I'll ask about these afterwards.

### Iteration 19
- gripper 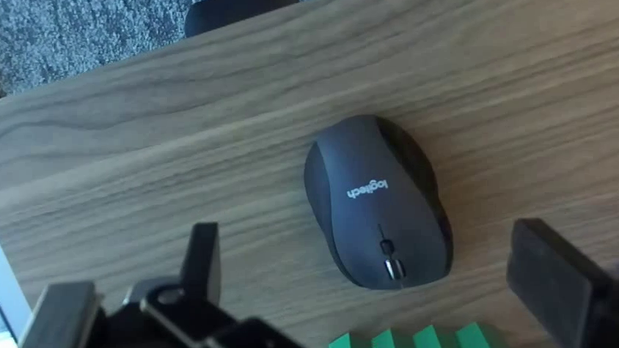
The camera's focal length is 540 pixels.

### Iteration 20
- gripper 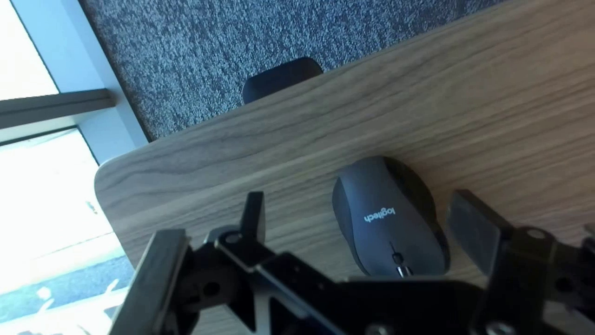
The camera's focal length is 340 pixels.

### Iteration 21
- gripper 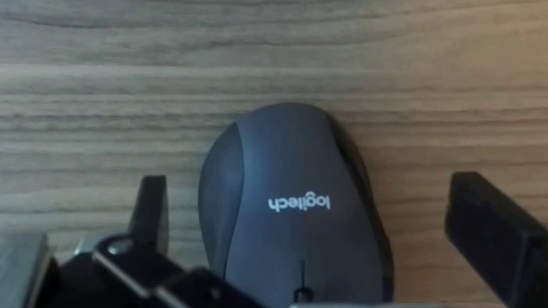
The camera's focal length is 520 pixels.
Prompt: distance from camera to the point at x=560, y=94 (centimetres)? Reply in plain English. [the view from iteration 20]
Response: Estimated at 22.0 cm.

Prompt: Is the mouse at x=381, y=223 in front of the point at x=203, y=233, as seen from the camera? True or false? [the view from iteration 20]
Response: true

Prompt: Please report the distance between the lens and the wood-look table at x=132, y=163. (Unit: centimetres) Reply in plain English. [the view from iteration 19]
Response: Roughly 31.1 cm.

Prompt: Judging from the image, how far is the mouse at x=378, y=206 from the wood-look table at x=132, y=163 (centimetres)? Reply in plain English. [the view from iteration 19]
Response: About 14.5 cm.

